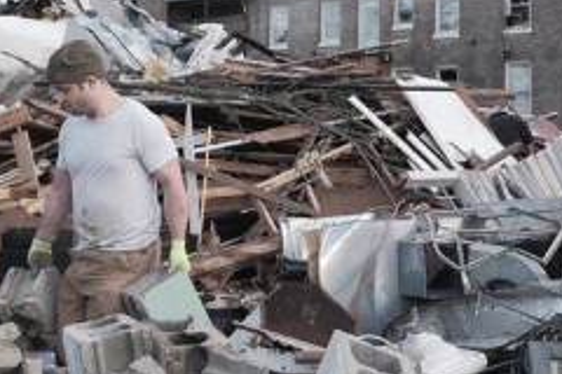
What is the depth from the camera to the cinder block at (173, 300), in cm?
557.8
